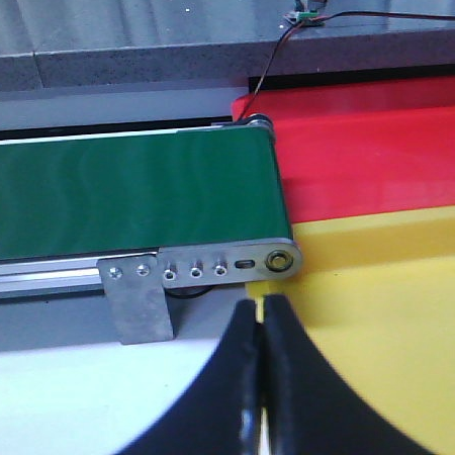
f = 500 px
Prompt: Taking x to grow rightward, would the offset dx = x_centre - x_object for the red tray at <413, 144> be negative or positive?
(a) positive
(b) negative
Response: b

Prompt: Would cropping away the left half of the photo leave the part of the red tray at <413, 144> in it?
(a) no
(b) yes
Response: b

